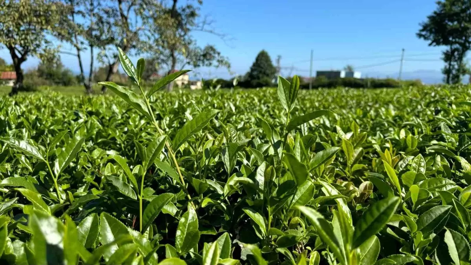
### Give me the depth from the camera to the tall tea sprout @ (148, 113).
0.683 m

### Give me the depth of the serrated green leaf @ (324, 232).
0.456 m

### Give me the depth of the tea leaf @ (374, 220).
0.479 m

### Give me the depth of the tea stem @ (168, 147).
0.691 m

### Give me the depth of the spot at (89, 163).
0.997 m

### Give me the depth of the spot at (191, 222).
0.608 m

